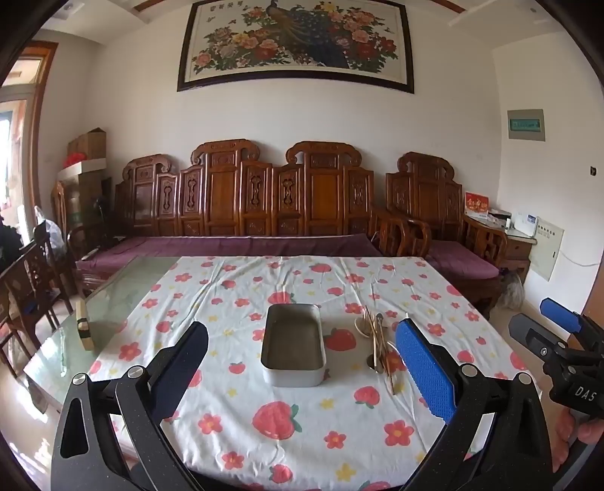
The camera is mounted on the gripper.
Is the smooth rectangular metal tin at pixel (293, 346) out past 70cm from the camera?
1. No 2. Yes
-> 1. No
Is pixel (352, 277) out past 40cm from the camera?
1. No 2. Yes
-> 2. Yes
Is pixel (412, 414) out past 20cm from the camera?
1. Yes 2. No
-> 1. Yes
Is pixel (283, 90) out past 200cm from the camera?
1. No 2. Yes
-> 1. No
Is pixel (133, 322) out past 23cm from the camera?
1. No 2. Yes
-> 2. Yes
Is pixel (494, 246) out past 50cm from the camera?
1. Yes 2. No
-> 1. Yes
